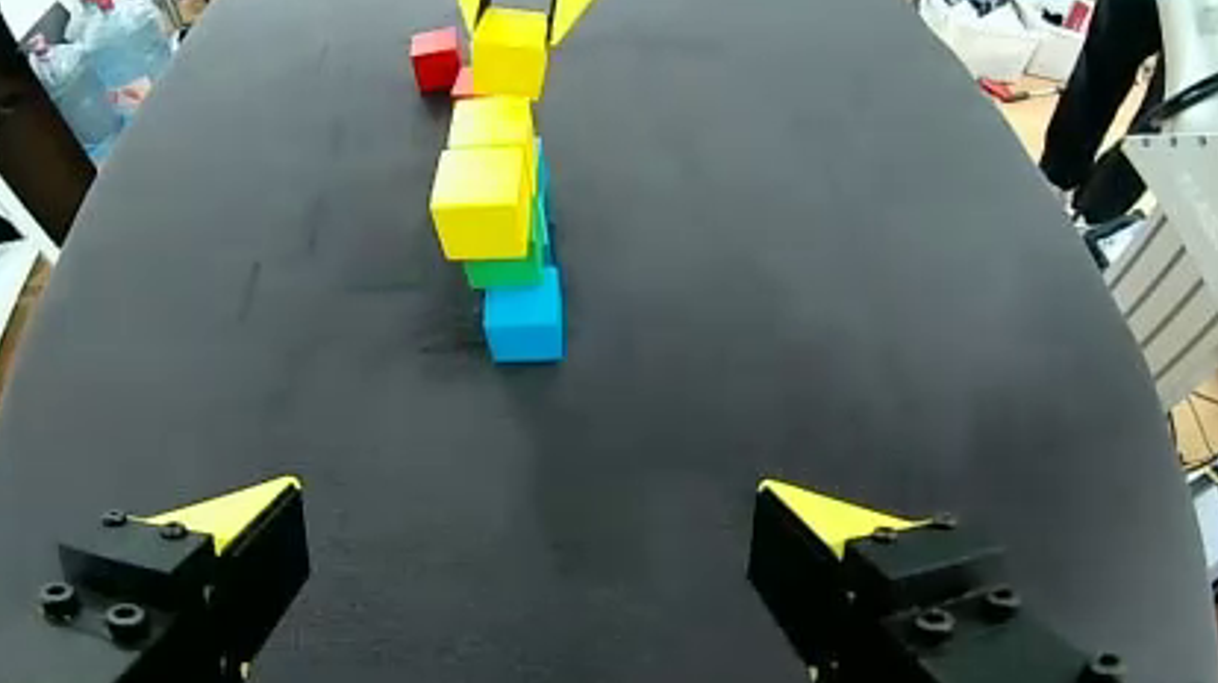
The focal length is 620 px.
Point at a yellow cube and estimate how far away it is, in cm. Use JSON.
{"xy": [481, 189], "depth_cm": 21.1}
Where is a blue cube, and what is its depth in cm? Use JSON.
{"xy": [519, 316], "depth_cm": 24.8}
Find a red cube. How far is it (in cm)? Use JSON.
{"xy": [433, 51], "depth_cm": 38.2}
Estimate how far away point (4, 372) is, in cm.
120.9
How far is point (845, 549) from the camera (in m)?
0.072
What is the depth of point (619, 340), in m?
0.271
